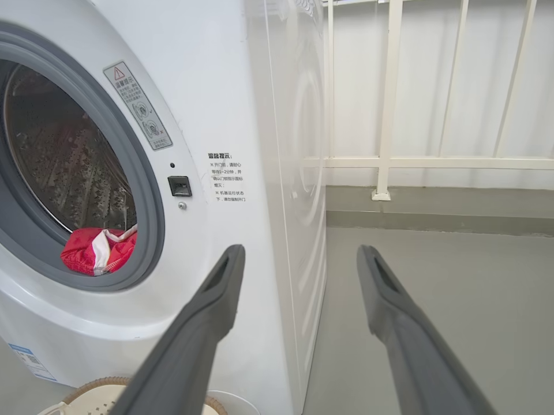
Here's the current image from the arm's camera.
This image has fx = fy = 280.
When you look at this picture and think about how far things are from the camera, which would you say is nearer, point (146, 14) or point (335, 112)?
Point (146, 14).
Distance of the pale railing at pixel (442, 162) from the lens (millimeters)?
Approximately 1107 millimetres.
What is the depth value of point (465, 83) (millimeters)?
Approximately 1045 millimetres.
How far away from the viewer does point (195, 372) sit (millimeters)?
Approximately 64 millimetres.
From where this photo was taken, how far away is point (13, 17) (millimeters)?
Approximately 274 millimetres.
